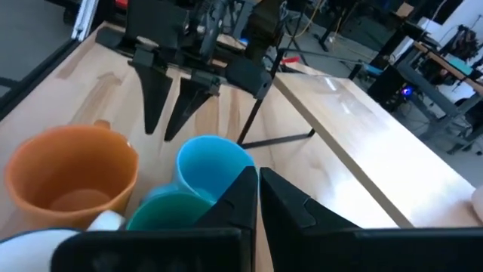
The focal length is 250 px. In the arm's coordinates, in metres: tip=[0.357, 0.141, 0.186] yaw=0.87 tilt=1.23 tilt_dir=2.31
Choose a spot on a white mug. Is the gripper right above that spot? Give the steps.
White mug: at (27, 249)
Going straight down, the gripper lands at: (220, 239)
Gap right in the picture ≈ -0.105 m
Gap up in the picture ≈ -0.009 m
Picture right, in the arm's axes = (cos(yaw), sin(yaw)) = (cos(0.87), sin(0.87)) = (0.645, 0.764)
Picture up, in the arm's axes = (-sin(yaw), cos(yaw)) = (-0.764, 0.645)
Move = gap right × picture right + gap up × picture up = -0.105 × (0.645, 0.764) + (-0.009) × (-0.764, 0.645) = (-0.061, -0.086) m
Goal = tip + move = (0.357, 0.141) + (-0.061, -0.086) = (0.296, 0.055) m
Distance to move = √((-0.061)² + (-0.086)²) = 0.105 m
Lined up (within 0.02 m)? 0.105 ≥ 0.02, so no
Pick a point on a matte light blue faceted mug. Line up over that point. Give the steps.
Matte light blue faceted mug: at (213, 159)
Going straight down, the gripper lands at: (220, 239)
Gap right in the picture ≈ 0.003 m
Gap up in the picture ≈ 0.120 m
Picture right, in the arm's axes = (cos(yaw), sin(yaw)) = (cos(0.87), sin(0.87)) = (0.645, 0.764)
Picture up, in the arm's axes = (-sin(yaw), cos(yaw)) = (-0.764, 0.645)
Move = gap right × picture right + gap up × picture up = 0.003 × (0.645, 0.764) + 0.120 × (-0.764, 0.645) = (-0.090, 0.080) m
Goal = tip + move = (0.357, 0.141) + (-0.090, 0.080) = (0.267, 0.221) m
Distance to move = √((-0.090)² + 0.080²) = 0.120 m
Lined up before moving (within 0.02 m)? 0.120 ≥ 0.02, so no
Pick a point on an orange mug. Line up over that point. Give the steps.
Orange mug: at (71, 170)
Going straight down, the gripper lands at: (220, 239)
Gap right in the picture ≈ -0.131 m
Gap up in the picture ≈ 0.083 m
Picture right, in the arm's axes = (cos(yaw), sin(yaw)) = (cos(0.87), sin(0.87)) = (0.645, 0.764)
Picture up, in the arm's axes = (-sin(yaw), cos(yaw)) = (-0.764, 0.645)
Move = gap right × picture right + gap up × picture up = -0.131 × (0.645, 0.764) + 0.083 × (-0.764, 0.645) = (-0.148, -0.047) m
Goal = tip + move = (0.357, 0.141) + (-0.148, -0.047) = (0.209, 0.094) m
Distance to move = √((-0.148)² + (-0.047)²) = 0.155 m
Lined up before moving (within 0.02 m)? 0.155 ≥ 0.02, so no
